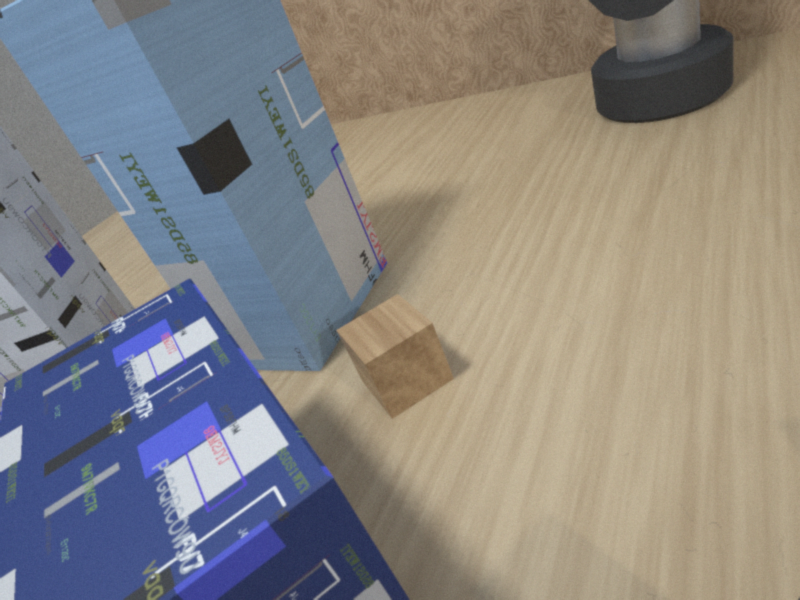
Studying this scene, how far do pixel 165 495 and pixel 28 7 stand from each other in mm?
177

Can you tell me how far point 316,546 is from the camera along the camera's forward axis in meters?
0.107

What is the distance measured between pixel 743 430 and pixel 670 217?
132 mm

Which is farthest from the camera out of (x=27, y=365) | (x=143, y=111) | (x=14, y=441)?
(x=27, y=365)

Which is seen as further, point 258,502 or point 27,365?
point 27,365

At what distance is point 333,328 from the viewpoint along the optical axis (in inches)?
10.87

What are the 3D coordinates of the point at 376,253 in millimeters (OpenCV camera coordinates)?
(-13, -26, 317)

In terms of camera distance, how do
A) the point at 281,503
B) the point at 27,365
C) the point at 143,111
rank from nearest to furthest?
1. the point at 281,503
2. the point at 143,111
3. the point at 27,365

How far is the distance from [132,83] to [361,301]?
0.486 feet

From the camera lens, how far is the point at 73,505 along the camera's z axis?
0.121 meters

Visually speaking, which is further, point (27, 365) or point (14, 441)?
point (27, 365)

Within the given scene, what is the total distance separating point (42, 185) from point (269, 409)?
23.2cm

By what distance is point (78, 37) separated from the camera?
19.1 cm

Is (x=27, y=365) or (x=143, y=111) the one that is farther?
(x=27, y=365)

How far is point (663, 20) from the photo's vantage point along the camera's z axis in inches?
13.35

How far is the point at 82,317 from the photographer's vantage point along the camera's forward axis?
0.278 m

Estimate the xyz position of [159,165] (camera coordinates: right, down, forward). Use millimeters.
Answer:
(-93, -52, 216)

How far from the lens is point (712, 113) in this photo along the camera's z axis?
0.345 meters

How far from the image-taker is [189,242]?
0.784 feet

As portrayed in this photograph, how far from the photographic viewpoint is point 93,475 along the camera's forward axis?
0.127 metres

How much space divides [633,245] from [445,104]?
332 mm

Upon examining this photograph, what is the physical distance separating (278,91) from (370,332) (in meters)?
0.115

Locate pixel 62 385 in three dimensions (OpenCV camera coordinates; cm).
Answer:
(-10.0, 2.5, 16.6)
